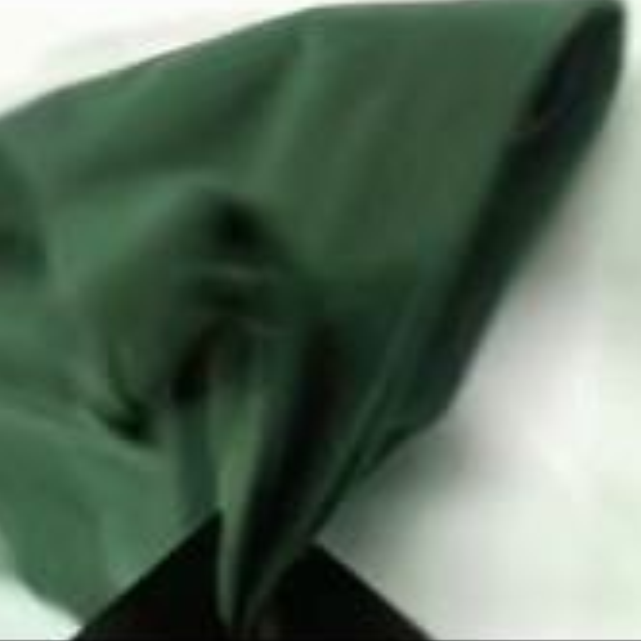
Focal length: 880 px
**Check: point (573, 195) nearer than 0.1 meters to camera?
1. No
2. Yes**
1

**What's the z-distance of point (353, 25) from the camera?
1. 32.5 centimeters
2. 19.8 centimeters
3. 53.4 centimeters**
2

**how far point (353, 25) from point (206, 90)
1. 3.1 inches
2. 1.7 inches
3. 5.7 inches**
2

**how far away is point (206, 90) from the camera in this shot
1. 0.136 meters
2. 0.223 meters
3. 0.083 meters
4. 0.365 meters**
2

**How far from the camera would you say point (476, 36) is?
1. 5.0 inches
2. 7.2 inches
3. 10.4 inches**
2

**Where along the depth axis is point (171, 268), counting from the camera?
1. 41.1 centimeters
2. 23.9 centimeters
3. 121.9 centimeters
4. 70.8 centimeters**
2

